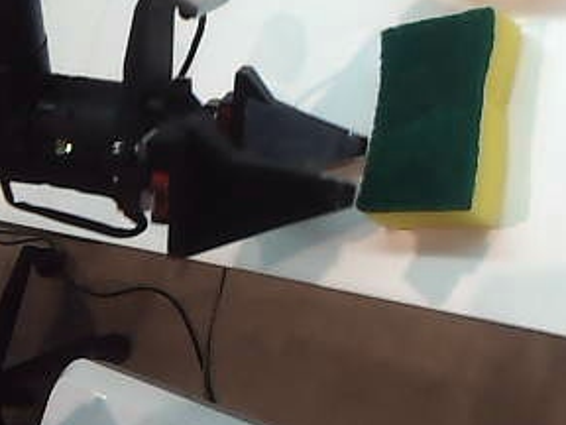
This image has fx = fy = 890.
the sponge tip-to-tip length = 4.1 inches.
